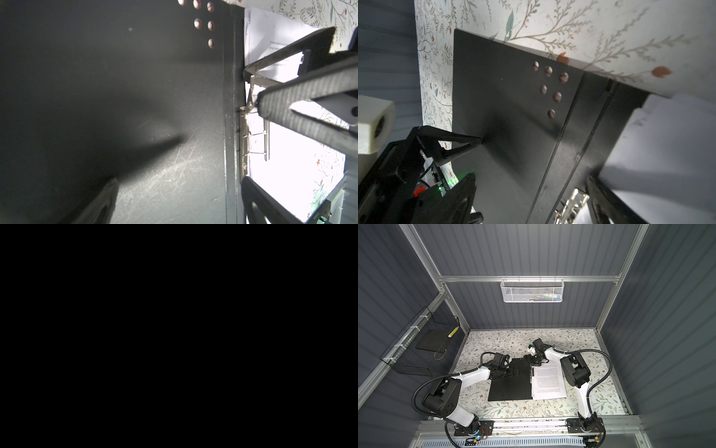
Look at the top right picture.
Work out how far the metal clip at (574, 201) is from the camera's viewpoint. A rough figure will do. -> It's about 0.10 meters away.
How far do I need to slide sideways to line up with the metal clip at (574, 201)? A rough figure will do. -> Looks like 0.04 meters right.
